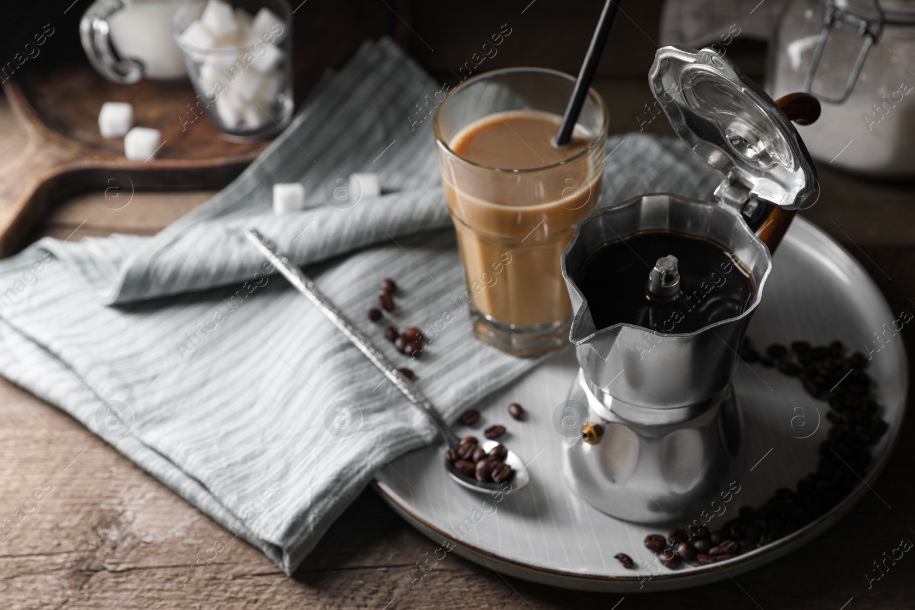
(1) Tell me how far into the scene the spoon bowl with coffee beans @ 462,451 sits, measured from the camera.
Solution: approximately 56.6 cm
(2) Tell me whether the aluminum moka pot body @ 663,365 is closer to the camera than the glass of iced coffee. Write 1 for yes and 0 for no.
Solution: 1
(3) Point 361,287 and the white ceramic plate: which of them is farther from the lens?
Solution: point 361,287
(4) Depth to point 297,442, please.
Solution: approximately 57.7 cm
